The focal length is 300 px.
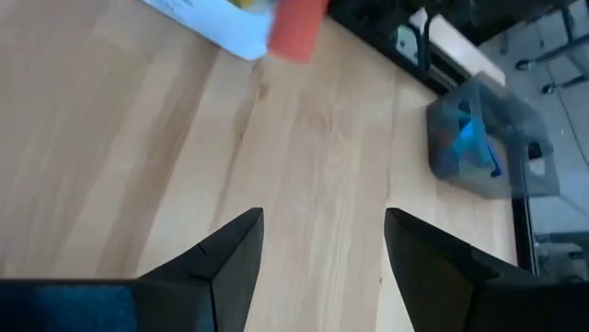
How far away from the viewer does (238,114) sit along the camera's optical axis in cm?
27.9

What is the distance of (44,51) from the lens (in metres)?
0.21

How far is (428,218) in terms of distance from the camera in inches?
15.24

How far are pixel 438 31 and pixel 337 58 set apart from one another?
0.28m

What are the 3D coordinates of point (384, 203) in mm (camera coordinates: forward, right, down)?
(351, 103, 41)

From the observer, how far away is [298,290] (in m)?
0.27

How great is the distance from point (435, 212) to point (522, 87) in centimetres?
338.6

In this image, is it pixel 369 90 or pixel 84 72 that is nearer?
pixel 84 72

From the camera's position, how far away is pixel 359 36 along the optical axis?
403mm

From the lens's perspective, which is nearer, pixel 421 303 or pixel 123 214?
pixel 421 303

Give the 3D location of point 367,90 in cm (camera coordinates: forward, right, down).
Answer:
(38.6, 9.2, -10.0)

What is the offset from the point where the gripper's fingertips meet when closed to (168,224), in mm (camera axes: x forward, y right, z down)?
(115, -107, 24)

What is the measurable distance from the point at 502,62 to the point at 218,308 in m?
3.59

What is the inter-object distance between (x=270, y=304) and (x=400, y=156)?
24.8 cm

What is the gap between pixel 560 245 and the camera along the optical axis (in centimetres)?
223.8

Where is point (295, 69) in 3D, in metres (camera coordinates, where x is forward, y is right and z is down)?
(0.330, -0.001, -0.109)

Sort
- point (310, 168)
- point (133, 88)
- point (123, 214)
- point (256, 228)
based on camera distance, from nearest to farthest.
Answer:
point (256, 228), point (123, 214), point (133, 88), point (310, 168)

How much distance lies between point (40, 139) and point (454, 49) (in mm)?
612

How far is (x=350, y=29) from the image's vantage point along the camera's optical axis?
1.298 ft

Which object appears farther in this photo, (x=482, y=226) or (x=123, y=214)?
(x=482, y=226)

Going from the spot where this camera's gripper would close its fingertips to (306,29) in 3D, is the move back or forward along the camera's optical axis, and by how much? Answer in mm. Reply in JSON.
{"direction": "forward", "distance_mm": 71}

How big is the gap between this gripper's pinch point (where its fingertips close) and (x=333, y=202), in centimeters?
20.5

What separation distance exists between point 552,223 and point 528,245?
2.68 meters

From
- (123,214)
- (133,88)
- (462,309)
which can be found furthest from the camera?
(133,88)

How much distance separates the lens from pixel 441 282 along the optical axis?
0.07m

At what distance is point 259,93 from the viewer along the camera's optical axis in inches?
11.72

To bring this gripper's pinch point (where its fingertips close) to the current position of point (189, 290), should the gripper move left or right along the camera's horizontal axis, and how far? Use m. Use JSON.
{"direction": "left", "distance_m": 0.028}
